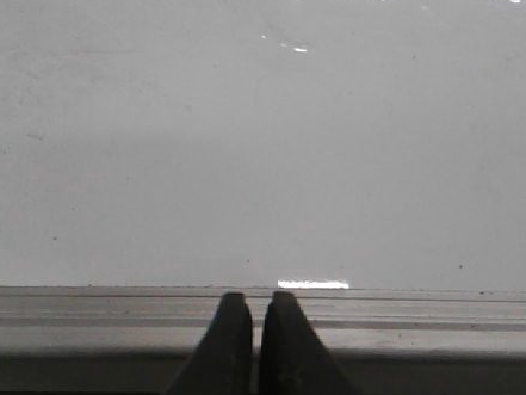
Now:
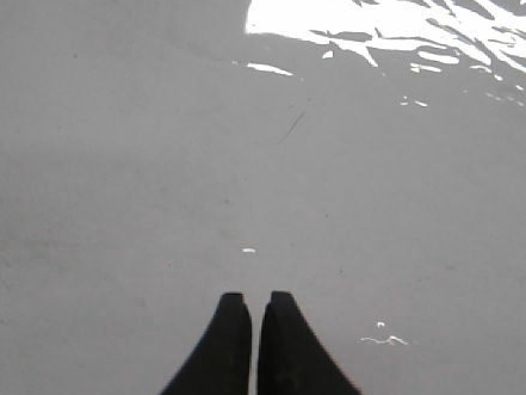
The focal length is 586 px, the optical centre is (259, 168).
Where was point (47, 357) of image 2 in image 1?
[87, 171]
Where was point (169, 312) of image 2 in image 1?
[217, 117]
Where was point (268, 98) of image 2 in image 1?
out of view
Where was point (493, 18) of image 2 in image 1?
out of view
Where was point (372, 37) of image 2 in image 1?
out of view
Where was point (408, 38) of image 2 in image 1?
out of view
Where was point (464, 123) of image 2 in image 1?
out of view
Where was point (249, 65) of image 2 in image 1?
out of view
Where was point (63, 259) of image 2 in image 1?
[95, 67]
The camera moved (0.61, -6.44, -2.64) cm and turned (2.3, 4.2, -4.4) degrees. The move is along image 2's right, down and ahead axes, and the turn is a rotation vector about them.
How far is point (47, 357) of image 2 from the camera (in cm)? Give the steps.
Same point in image 1: (87, 171)
Lens distortion: small
Without the rotation = (87, 171) rotated by (-2.3, -4.2, 4.4) degrees = (39, 180)
Parallax in y = 180 - 357 = -177 px
Pixels from centre = 180 - 168 = 12 px
Depth = (focal length * move down - pixels from centre * move ahead) / parallax = (586 * (-6.44) - 12 * (-2.64)) / (-177) = (-3773.84 - (-31.68)) / (-177) = -3742.16 / (-177) = 21.1 cm
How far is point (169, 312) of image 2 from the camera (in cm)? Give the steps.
Same point in image 1: (217, 117)
Lens distortion: small
Without the rotation = (217, 117) rotated by (-2.3, -4.2, 4.4) degrees = (177, 136)
Parallax in y = 136 - 312 = -176 px
Pixels from centre = 136 - 168 = -32 px
Depth = (focal length * move down - pixels from centre * move ahead) / parallax = (586 * (-6.44) - (-32) * (-2.64)) / (-176) = (-3773.84 - 84.48) / (-176) = -3858.32 / (-176) = 21.9 cm
